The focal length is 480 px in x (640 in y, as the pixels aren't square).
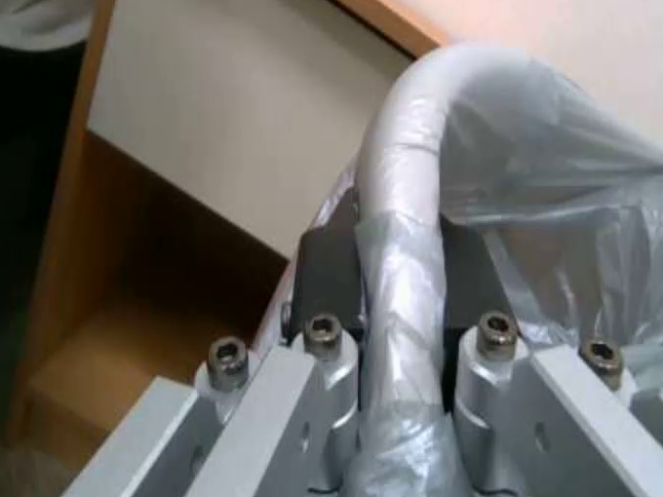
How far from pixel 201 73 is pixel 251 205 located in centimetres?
8.1

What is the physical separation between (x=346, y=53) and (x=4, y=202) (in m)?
0.46

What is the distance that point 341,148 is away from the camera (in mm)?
344

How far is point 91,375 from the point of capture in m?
0.48

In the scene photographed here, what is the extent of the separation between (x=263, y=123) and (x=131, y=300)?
324 mm

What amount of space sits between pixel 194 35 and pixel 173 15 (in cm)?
1.8

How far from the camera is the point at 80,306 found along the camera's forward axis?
1.636 ft

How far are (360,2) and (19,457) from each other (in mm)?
450

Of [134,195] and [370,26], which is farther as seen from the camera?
[134,195]

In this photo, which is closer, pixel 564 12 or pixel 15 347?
pixel 15 347

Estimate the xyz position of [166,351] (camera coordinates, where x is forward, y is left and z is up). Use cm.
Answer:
(55.2, 19.0, -8.8)

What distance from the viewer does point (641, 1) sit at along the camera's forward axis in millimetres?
596

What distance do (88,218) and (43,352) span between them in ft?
0.35

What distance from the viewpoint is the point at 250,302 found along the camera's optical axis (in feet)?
2.25

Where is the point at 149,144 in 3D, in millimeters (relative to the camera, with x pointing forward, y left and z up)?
(359, 139, 60)

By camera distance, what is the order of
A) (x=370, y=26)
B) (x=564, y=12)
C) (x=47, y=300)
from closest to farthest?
1. (x=370, y=26)
2. (x=47, y=300)
3. (x=564, y=12)

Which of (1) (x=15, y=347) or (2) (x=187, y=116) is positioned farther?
(1) (x=15, y=347)

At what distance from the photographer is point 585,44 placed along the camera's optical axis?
0.62 meters

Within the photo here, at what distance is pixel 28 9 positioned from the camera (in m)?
0.35

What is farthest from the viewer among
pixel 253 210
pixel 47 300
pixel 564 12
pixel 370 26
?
pixel 564 12

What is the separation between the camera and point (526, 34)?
2.031 ft

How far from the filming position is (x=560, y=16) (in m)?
0.61

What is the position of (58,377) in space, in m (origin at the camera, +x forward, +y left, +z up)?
(0.465, 0.266, -0.094)
